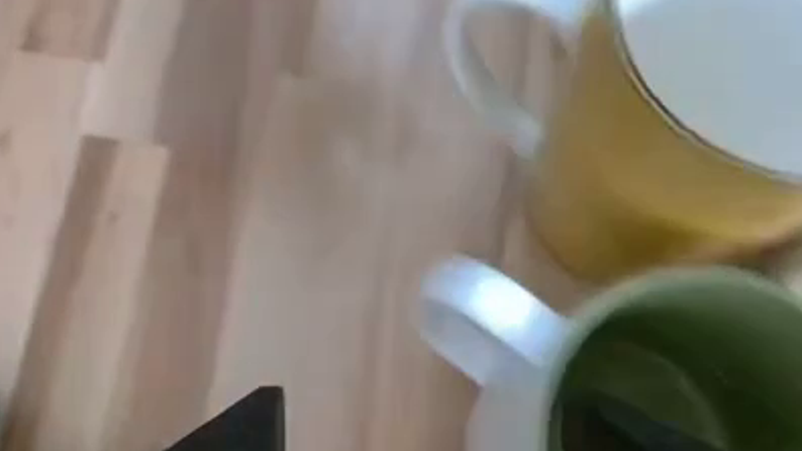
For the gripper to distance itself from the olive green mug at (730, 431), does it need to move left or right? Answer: left
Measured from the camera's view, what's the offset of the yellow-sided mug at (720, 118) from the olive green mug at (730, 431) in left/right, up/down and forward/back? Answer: left 45 mm / up 87 mm / back 77 mm
